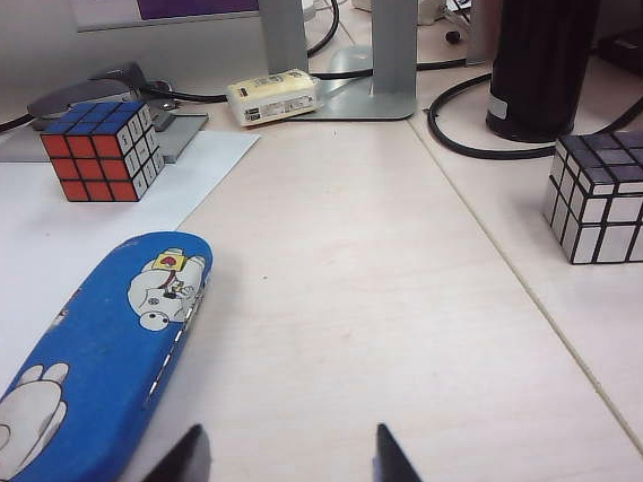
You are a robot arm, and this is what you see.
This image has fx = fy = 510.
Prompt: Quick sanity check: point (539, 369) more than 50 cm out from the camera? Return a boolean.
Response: False

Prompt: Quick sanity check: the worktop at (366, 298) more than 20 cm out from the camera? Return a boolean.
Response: True

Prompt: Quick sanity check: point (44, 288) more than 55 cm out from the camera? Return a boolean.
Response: False

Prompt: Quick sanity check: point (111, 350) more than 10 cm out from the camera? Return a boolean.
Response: True

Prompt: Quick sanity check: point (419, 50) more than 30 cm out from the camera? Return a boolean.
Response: True

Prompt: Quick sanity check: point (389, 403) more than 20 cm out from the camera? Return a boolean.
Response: True

